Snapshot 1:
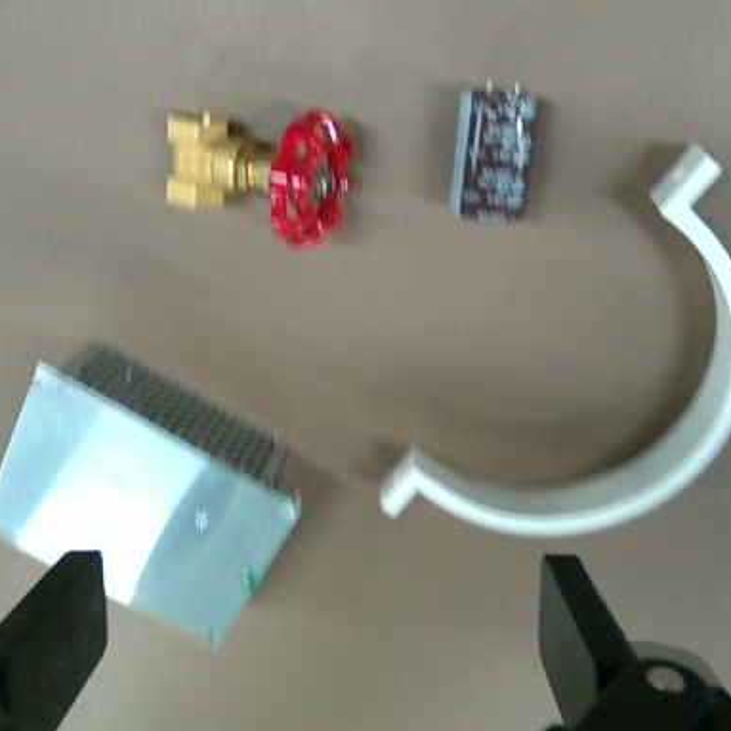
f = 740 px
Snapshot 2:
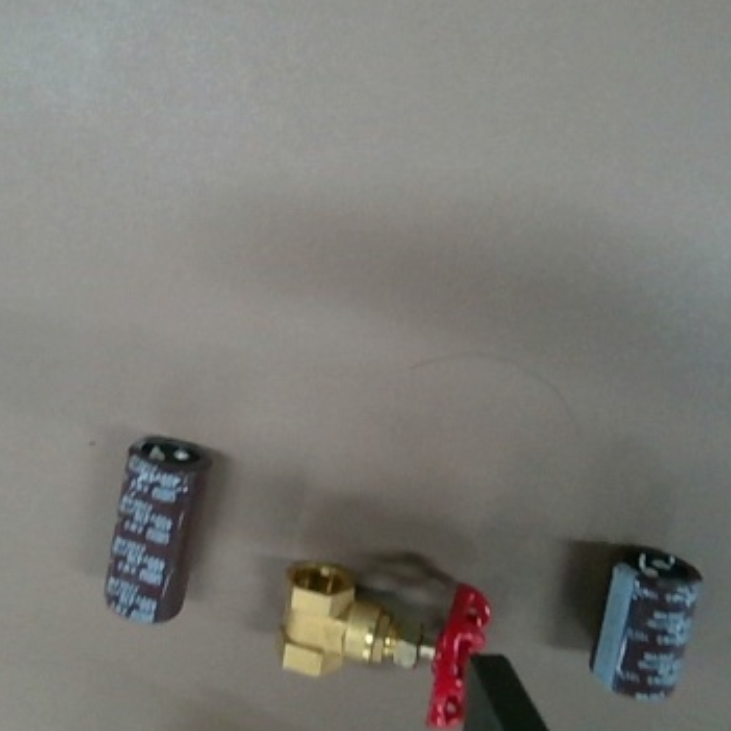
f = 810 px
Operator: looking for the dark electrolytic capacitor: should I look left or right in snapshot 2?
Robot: Left
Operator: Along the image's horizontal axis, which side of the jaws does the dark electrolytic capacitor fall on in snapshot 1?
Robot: Right
